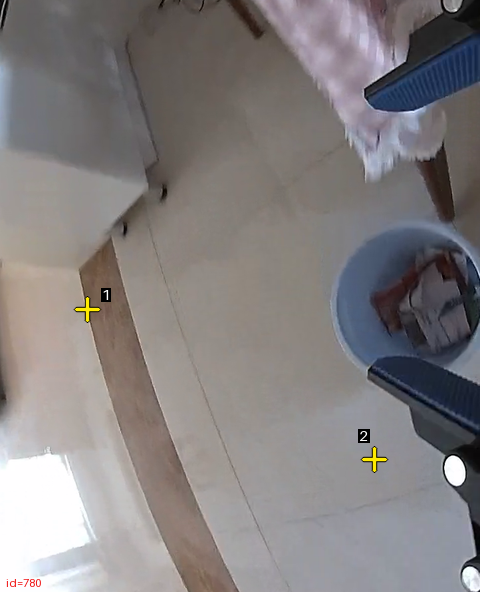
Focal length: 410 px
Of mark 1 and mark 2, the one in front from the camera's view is mark 2.
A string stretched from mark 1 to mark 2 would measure 1179 millimeters.
